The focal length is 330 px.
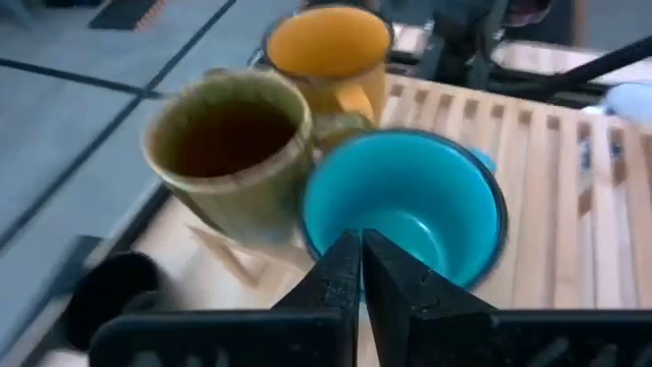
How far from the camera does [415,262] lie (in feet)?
0.26

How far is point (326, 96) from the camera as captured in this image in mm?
258

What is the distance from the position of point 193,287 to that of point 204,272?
0.02 m

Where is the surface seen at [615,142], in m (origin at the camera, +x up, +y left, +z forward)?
(0.043, -0.282, 0.321)

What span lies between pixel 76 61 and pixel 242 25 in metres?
1.28

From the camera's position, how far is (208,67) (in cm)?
228.3

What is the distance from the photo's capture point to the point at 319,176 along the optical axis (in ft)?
0.66

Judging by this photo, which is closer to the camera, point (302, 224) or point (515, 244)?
point (302, 224)

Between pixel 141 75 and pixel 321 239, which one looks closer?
pixel 321 239

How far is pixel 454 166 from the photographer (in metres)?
0.21

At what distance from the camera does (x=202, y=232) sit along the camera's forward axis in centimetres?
29.1

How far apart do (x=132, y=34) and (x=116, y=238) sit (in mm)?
2829

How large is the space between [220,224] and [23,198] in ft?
7.16

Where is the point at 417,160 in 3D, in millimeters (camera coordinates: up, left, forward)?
(17, -59, 222)

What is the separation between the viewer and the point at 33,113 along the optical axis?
215.7cm

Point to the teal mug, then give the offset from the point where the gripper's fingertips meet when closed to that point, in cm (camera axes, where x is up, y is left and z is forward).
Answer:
(401, 208), offset (0.3, -4.3, 13.1)

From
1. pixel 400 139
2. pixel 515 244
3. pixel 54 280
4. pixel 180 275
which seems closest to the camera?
pixel 400 139

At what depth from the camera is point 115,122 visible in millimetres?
2029
